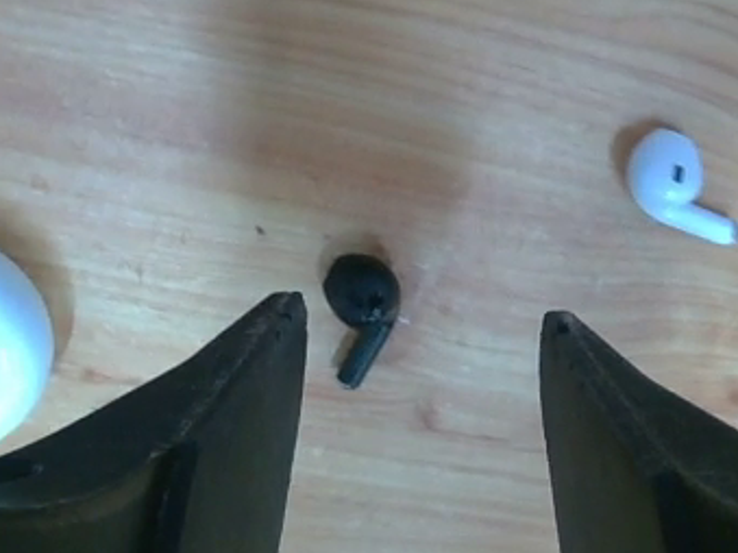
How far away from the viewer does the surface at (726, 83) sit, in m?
0.173 metres

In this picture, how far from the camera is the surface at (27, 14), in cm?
15.8 centimetres

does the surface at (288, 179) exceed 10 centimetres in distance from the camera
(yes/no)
yes

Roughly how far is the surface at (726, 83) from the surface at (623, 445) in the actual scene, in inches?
4.6 inches

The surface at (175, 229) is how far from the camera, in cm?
17.9 centimetres

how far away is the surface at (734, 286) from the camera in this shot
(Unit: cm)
19.4 centimetres

